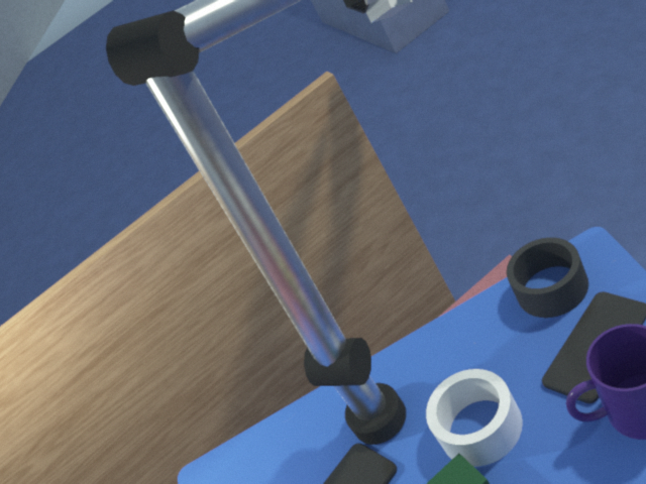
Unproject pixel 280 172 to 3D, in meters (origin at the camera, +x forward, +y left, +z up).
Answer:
(1.346, 0.067, 0.108)

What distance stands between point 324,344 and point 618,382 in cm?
33.4

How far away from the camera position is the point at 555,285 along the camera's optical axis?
104.2cm

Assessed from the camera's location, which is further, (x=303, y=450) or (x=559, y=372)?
(x=303, y=450)

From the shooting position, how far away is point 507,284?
1.143m

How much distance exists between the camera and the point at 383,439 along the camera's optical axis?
104.8 cm

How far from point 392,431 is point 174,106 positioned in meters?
0.490

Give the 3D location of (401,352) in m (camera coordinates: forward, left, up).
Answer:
(1.146, -0.104, -0.147)

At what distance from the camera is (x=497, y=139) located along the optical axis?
2.655 meters

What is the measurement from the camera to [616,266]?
1.082m

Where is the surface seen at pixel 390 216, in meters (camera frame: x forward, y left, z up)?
(1.493, -0.117, 0.045)

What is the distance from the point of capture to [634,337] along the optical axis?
0.911 meters

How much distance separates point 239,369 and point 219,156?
0.714 metres

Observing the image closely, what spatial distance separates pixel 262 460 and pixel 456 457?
0.943 feet

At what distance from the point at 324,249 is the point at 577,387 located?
0.635 metres

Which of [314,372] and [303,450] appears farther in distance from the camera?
[303,450]

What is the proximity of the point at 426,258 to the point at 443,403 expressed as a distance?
0.589 m

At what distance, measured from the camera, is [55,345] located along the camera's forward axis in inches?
50.29

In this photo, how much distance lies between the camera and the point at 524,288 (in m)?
1.061

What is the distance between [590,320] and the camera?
1.033 meters
